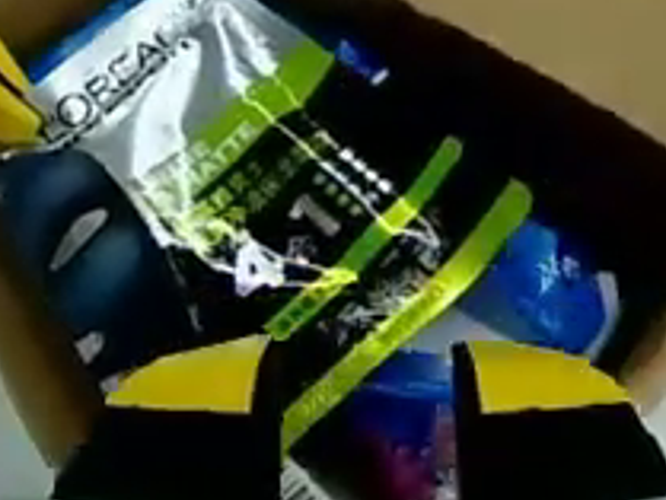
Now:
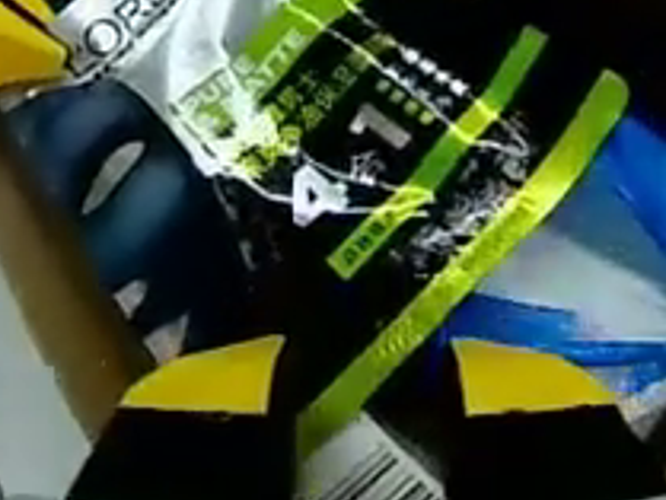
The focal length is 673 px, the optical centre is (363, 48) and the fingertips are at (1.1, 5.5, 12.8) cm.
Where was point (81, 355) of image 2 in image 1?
[42, 393]
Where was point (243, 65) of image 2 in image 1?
[200, 149]
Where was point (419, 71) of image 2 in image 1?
[352, 168]
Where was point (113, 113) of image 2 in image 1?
[80, 181]
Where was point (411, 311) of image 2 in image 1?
[333, 373]
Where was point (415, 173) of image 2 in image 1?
[344, 257]
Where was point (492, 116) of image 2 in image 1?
[412, 212]
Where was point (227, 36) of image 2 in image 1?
[186, 121]
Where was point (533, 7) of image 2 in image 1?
[443, 112]
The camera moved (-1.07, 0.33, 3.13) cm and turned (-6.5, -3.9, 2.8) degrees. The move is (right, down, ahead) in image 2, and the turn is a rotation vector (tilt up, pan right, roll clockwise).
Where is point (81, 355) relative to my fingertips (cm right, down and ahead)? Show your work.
In image 1: (42, 393)
Lens distortion: too large to triangulate
Depth by eye ~ 13.7 cm
Right of the camera ~ -6.7 cm
Down from the camera ~ 7.2 cm
Offset = (right, down, depth) - fingertips = (-6.7, 7.2, 13.7) - (1.1, 5.5, 12.8) = (-7.8, 1.7, 0.9) cm
Between the fingers? no
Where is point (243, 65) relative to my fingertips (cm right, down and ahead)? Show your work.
In image 1: (200, 149)
Lens distortion: too large to triangulate
Depth by eye ~ 17.9 cm
Right of the camera = (x - centre x) * depth / focal length = (243 - 363) * 17.9 / 673 = -3.2 cm
Down from the camera = (y - centre y) * depth / focal length = (65 - 48) * 17.9 / 673 = 0.5 cm
Offset = (right, down, depth) - fingertips = (-3.2, 0.5, 17.9) - (1.1, 5.5, 12.8) = (-4.3, -5.0, 5.1) cm
Between the fingers? no
